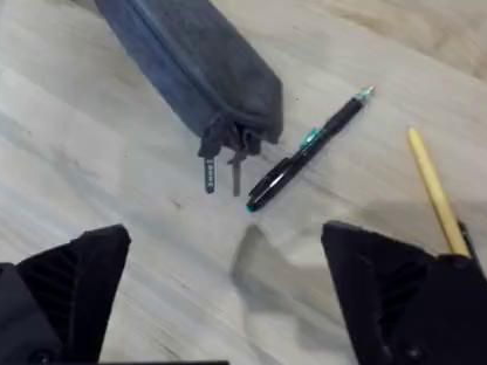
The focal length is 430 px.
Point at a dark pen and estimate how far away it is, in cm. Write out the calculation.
Pixel: (304, 149)
Edge pixels: (247, 208), (367, 88)
Span in the image = sqrt((367 - 247)**2 + (208 - 88)**2) = 170 px
Physical span ~ 14.0 cm
Distance = focal length * physical span / span in the image = 430 * 14.0 / 170 = 35.4 cm
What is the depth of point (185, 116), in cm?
34.4
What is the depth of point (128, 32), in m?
0.33
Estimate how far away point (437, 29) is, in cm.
33.8
